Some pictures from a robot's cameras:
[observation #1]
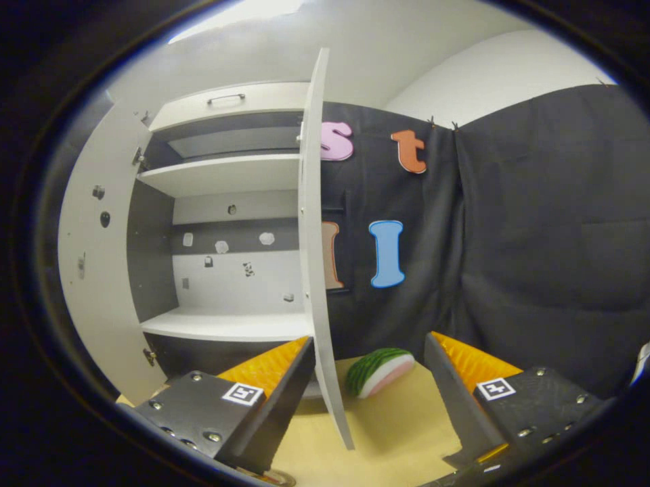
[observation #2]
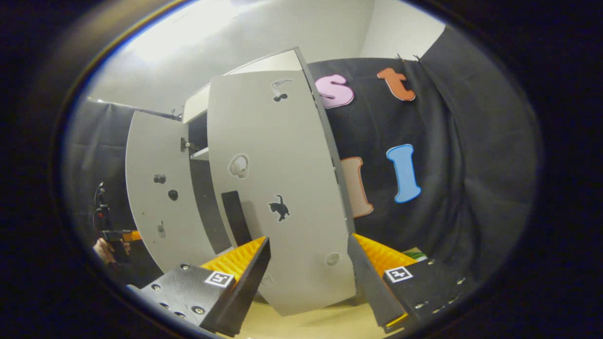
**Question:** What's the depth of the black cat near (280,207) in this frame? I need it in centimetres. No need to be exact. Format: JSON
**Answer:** {"value_cm": 31}

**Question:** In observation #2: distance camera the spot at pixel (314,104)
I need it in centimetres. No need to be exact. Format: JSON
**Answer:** {"value_cm": 36}

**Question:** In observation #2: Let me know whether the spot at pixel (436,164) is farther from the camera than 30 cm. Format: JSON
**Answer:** {"value": true}

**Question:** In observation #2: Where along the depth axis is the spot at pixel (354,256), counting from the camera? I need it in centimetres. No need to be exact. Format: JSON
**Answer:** {"value_cm": 12}

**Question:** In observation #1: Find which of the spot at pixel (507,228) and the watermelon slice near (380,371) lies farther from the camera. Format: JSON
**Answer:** {"value": "spot at pixel (507,228)"}

